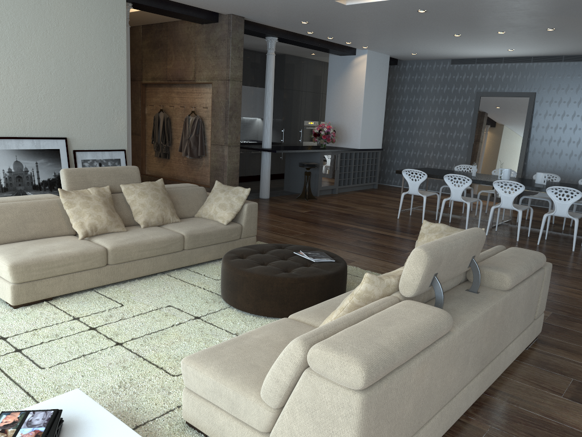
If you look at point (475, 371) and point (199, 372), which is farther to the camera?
point (475, 371)

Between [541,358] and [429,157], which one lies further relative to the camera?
[429,157]

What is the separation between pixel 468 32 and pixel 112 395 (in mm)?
7628

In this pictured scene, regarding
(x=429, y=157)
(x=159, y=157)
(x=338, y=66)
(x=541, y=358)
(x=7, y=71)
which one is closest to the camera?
(x=541, y=358)

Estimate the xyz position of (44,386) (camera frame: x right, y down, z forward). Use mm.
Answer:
(-1328, 905, 2716)

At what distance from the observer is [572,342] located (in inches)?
146

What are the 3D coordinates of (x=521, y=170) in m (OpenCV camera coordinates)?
(4.75, -0.98, 10.39)

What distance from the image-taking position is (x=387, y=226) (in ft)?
24.8

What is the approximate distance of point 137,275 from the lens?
14.6 feet

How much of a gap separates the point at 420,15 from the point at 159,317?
5528 millimetres

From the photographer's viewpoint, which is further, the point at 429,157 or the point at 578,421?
the point at 429,157

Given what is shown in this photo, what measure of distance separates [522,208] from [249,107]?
22.5ft

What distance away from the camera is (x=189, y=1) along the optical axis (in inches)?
273

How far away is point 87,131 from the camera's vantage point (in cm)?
618

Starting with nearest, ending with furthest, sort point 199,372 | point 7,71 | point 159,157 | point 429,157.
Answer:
1. point 199,372
2. point 7,71
3. point 159,157
4. point 429,157

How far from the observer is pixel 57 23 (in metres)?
5.70

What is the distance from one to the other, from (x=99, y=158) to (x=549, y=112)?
8.58 meters

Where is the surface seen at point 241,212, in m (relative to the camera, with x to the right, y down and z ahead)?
(-0.53, -0.06, 5.41)

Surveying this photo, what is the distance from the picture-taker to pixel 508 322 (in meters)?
2.99

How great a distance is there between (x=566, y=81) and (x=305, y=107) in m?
5.83

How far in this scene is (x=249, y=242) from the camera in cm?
550

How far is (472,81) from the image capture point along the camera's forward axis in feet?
36.1

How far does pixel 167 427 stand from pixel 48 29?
4951mm
